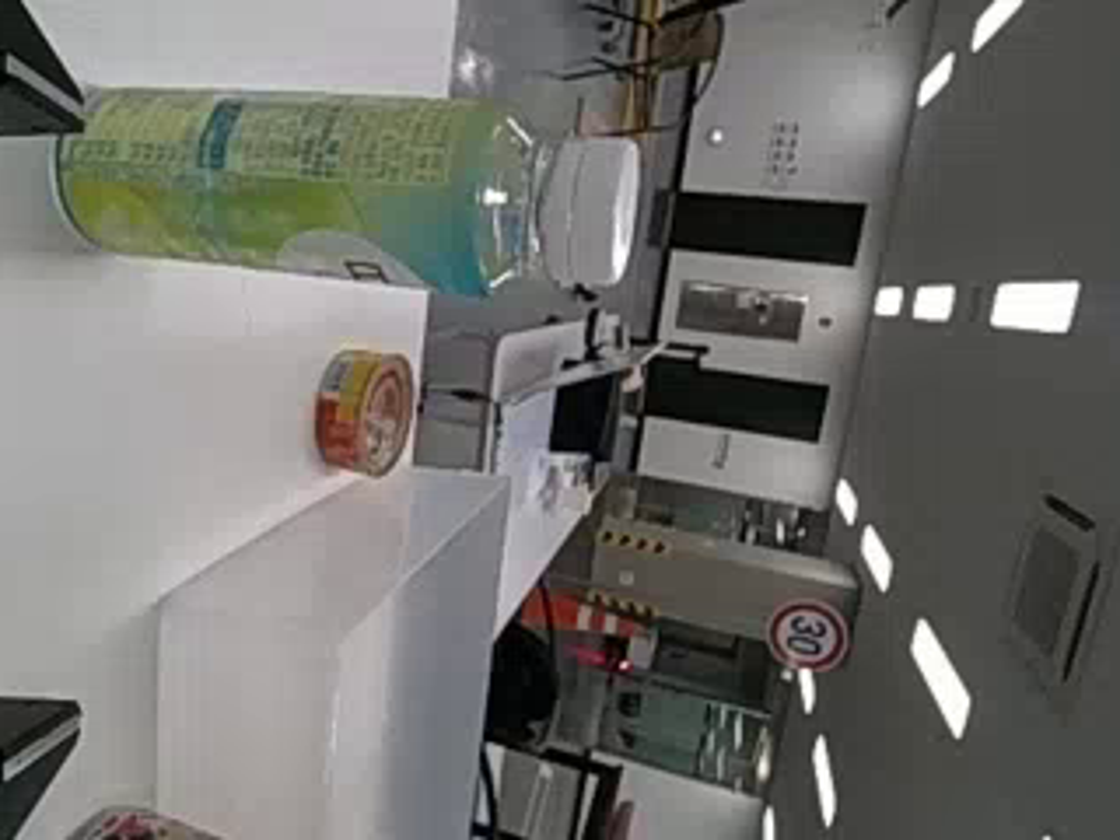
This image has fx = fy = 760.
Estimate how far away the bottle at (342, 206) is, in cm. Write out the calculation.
Physical size ≈ 5.2 cm
Edge pixels: (334, 275), (356, 95)
Apparent size = √((356 - 334)² + (275 - 95)²) = 181 px
Depth = focal length × physical size / apparent size = 760 × 5.2 / 181 = 21.8 cm
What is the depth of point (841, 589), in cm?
732.1
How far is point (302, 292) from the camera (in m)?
0.408
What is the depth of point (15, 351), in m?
0.247
